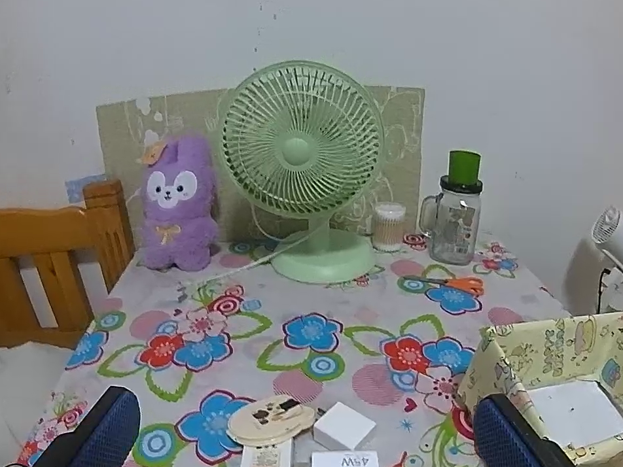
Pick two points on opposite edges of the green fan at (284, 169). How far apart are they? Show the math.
Physical size ~ 20.2 cm
Edges: (222, 165), (374, 177)
Size in pixels = sqrt((374 - 222)**2 + (177 - 165)**2) = 152 px
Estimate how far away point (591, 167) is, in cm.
72.5
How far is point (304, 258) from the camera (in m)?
0.64
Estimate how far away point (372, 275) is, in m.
0.62
